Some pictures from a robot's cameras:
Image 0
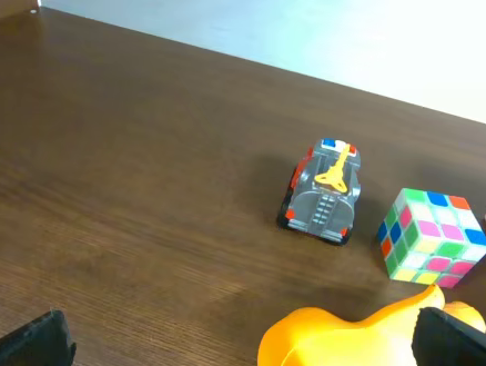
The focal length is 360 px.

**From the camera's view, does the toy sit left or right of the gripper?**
right

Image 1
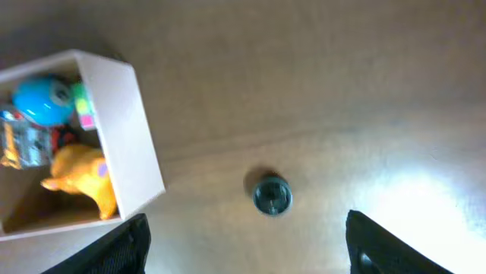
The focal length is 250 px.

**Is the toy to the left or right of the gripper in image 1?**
left

